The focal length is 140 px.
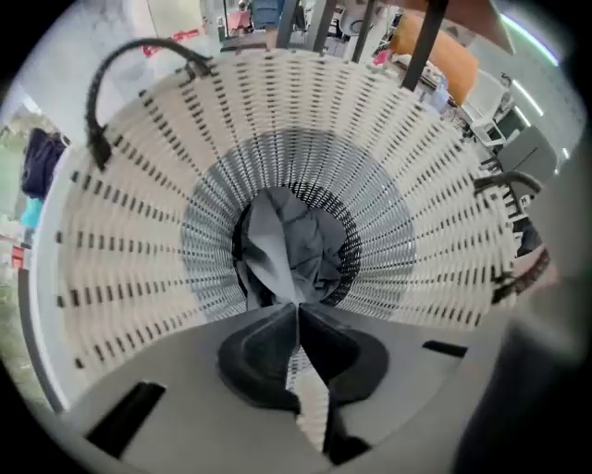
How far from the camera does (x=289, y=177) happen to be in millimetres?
336

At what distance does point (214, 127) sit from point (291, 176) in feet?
0.719

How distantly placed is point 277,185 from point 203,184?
194mm

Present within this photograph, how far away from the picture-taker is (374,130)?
0.197 metres

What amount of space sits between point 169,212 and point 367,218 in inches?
14.90

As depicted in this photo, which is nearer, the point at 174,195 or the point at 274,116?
the point at 174,195

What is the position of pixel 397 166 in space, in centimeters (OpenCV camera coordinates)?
(18.5, -12.9, 20.6)

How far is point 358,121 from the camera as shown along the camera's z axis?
0.661 feet

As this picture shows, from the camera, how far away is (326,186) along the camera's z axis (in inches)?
14.24

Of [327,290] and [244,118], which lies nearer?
[244,118]

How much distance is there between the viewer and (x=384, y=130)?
184 mm

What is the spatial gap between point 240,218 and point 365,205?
30.5cm

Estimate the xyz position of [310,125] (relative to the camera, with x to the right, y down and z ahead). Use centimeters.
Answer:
(2.8, -21.6, 22.8)

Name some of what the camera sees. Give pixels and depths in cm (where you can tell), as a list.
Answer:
- garment (294, 248): 35.1 cm
- laundry basket (129, 213)

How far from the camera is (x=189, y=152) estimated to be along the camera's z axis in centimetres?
12.7

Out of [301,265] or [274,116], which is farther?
[301,265]

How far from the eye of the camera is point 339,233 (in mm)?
375

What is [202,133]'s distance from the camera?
129 mm
